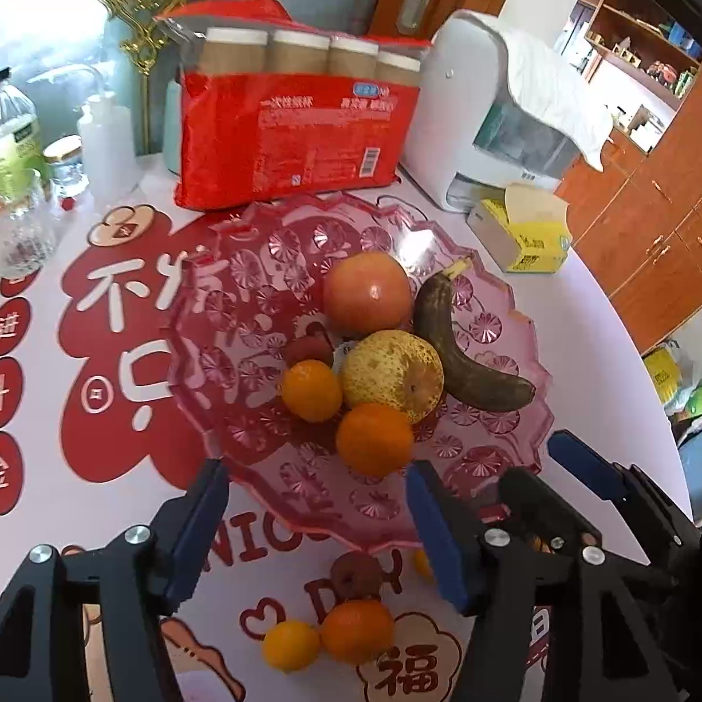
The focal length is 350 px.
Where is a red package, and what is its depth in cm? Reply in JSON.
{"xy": [262, 135], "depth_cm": 27.3}
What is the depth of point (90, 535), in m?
0.181
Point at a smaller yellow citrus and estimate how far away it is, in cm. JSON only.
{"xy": [291, 645], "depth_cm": 15.6}
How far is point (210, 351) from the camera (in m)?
0.203
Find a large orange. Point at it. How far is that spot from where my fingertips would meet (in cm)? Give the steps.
Where the fingertips would meet: pixel (311, 469), depth ≈ 13.1 cm
Large orange: pixel (373, 440), depth ≈ 19.5 cm
Ahead = object depth - fingertip depth = 19.5 - 13.1 = 6.4 cm
Right of the fingertips ≈ 3.5 cm
Down from the fingertips ≈ 0.1 cm
Total distance = sqrt(ahead^2 + right^2 + down^2) = sqrt(6.4^2 + 3.5^2 + 0.1^2) = 7.3 cm
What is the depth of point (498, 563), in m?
0.065
